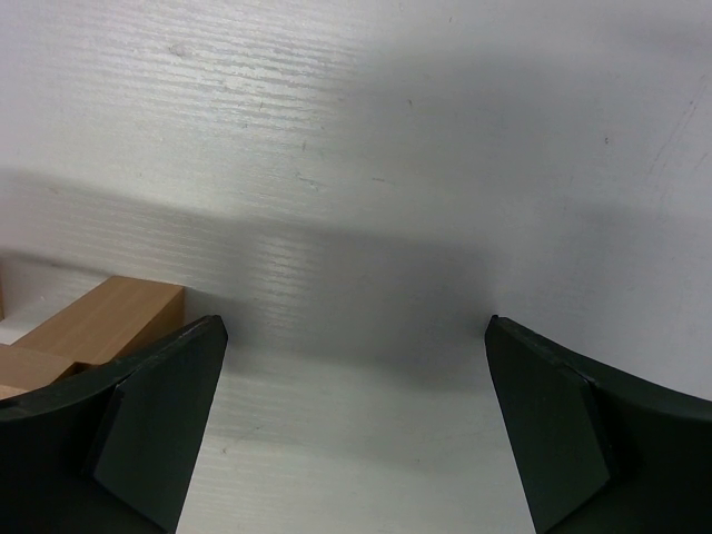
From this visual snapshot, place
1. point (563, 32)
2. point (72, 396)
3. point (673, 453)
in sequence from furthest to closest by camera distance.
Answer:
point (563, 32)
point (72, 396)
point (673, 453)

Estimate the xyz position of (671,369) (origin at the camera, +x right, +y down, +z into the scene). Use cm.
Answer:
(11.2, 3.7, 15.2)

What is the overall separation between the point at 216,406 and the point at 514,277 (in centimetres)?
11.6

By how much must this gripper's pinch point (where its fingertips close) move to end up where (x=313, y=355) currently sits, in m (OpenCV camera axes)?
(-0.014, 0.011, 0.005)

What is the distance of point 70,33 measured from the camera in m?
0.121

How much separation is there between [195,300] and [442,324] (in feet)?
0.275

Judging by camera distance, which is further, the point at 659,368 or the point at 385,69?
the point at 659,368

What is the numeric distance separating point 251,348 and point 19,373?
0.071 meters

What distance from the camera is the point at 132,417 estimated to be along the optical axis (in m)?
0.091

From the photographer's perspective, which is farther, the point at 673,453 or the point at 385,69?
the point at 385,69

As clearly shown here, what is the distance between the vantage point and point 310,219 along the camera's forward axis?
0.452 feet

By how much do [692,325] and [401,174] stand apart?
11.2 cm

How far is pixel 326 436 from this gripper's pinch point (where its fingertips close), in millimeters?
48

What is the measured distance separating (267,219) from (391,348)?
0.199 ft

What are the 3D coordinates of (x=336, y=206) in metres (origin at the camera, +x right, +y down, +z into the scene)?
(-0.005, -0.018, 0.136)

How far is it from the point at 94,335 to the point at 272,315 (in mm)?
54

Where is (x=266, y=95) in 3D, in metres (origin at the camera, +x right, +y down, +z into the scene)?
(-0.025, -0.049, 0.126)

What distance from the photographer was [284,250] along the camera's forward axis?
0.464ft

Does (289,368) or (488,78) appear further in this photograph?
(289,368)

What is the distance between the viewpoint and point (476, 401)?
6.24 inches

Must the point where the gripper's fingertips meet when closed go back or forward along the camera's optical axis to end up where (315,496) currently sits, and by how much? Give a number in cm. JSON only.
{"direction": "forward", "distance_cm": 2.7}

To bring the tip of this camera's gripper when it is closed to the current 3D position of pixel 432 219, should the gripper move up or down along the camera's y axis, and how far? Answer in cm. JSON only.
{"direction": "up", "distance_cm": 3.5}

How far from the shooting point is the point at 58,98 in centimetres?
12.7

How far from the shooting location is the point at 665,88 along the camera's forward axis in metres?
0.123

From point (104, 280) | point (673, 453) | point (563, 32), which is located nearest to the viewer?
point (673, 453)

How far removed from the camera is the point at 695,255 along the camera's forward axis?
139 millimetres

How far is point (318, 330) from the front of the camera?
0.151 meters
